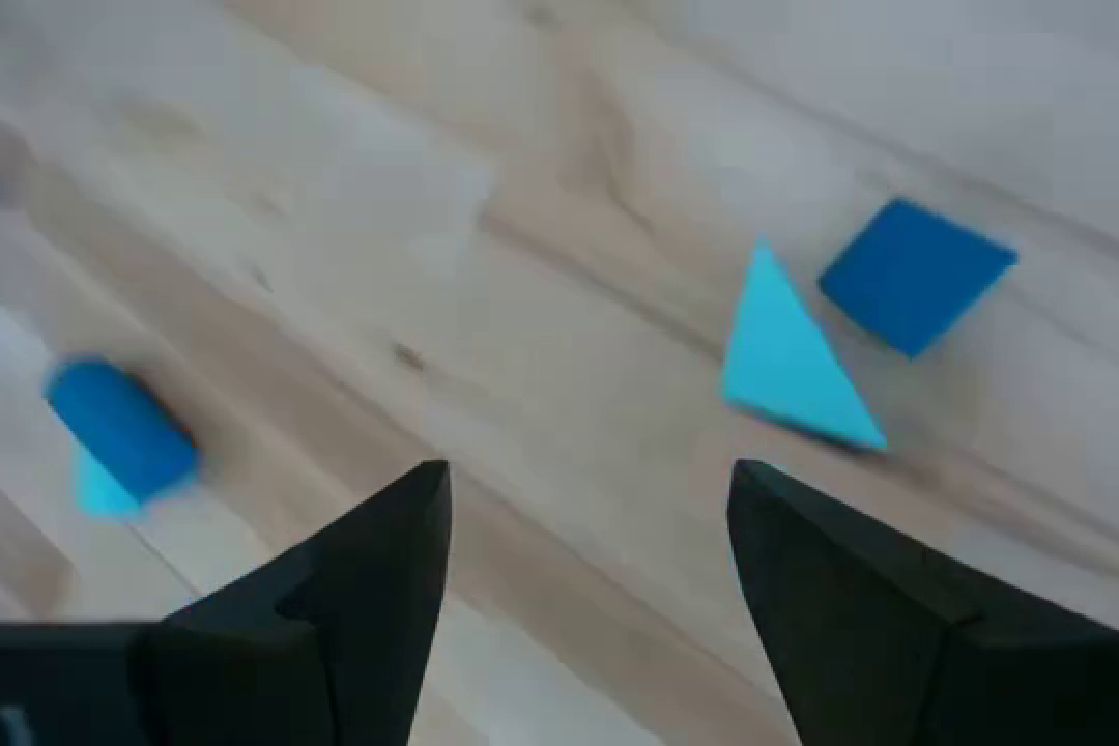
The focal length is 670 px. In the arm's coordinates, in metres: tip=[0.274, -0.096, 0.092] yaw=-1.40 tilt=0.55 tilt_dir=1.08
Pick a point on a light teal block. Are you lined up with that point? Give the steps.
Light teal block: pixel (782, 376)
Where the gripper would land: (717, 429)
Offset right in the picture ~ 0.020 m
Offset up in the picture ~ 0.018 m
Picture right, in the arm's axes = (cos(yaw), sin(yaw)) = (cos(-1.40), sin(-1.40)) = (0.170, -0.985)
Picture up, in the arm's axes = (-sin(yaw), cos(yaw)) = (0.985, 0.170)
Move = offset right * picture right + offset up * picture up = 0.020 * (0.170, -0.985) + 0.018 * (0.985, 0.170) = (0.021, -0.017) m
Target = tip + move = (0.274, -0.096) + (0.021, -0.017) = (0.295, -0.113) m
Length of the move = sqrt(0.021**2 + (-0.017)**2) = 0.027 m
Lined up (within 0.02 m)? 0.027 >= 0.02, so no
